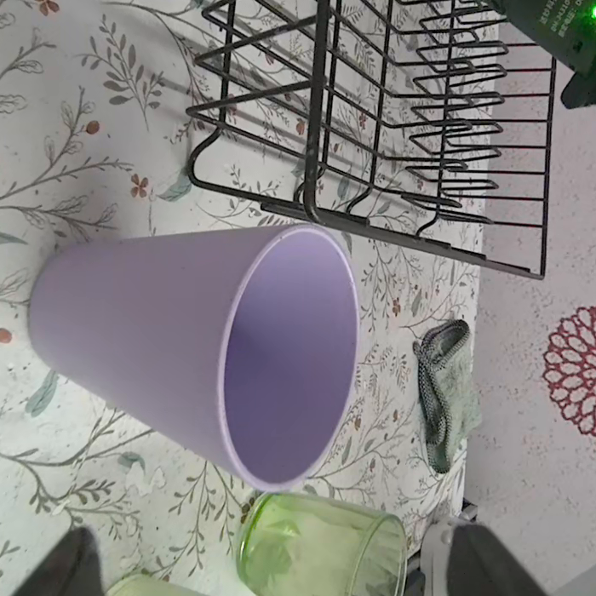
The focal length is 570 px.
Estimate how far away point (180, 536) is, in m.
0.34
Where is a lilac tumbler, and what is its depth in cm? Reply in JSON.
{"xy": [203, 327], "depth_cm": 17.5}
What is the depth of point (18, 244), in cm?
25.1
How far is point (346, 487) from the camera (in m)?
0.51
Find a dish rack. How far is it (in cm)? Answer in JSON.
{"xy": [373, 85], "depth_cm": 50.8}
